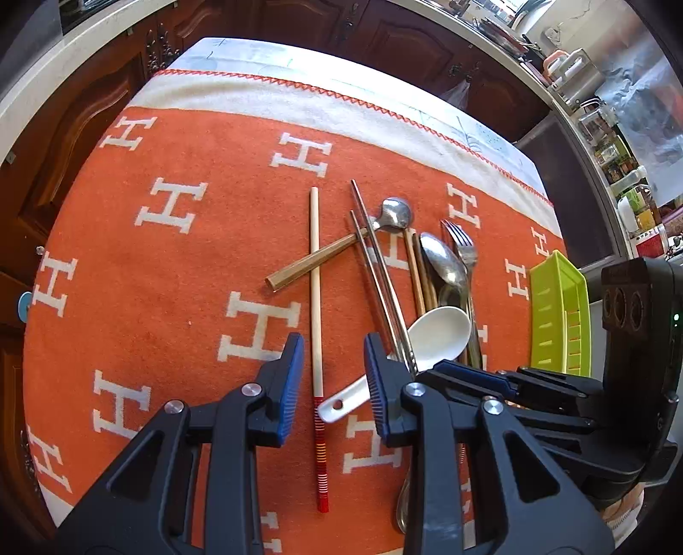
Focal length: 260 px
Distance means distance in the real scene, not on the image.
- line length the spot at pixel (421, 243) to the spot at pixel (516, 97): 0.922m.
- line length the spot at pixel (353, 478) to the spot at pixel (302, 453): 0.043m.
- line length the spot at pixel (416, 334) to the spot at pixel (536, 230): 0.294m.
